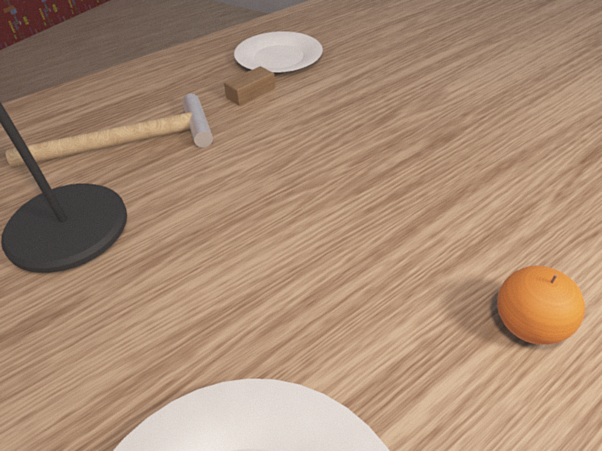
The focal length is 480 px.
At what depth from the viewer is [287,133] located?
0.71m

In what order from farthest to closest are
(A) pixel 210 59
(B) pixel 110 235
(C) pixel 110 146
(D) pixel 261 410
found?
(A) pixel 210 59 → (C) pixel 110 146 → (B) pixel 110 235 → (D) pixel 261 410

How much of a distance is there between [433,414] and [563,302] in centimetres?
14.9

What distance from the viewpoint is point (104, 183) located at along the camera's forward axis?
0.65 metres

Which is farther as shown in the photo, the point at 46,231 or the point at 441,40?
the point at 441,40

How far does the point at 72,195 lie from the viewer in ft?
1.98

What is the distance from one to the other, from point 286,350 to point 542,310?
0.23m

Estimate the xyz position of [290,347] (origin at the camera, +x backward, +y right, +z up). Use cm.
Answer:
(-46.2, -1.0, -11.8)

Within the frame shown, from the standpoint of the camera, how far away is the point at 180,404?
41.0 cm

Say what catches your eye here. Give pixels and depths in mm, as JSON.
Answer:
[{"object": "hammer", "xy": [123, 134], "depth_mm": 688}, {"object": "plate", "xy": [278, 51], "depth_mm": 888}, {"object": "block", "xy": [249, 86], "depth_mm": 759}]

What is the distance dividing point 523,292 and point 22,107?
2.595 ft

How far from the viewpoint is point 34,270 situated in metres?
0.53

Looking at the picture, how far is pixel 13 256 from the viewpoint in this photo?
53.4 cm

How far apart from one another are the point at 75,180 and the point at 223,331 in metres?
0.33

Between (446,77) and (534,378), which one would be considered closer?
(534,378)

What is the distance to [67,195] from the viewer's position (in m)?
0.60

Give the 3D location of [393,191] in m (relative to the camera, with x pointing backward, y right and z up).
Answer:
(-0.614, 0.118, 0.044)

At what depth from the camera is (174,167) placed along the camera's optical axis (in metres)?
0.66
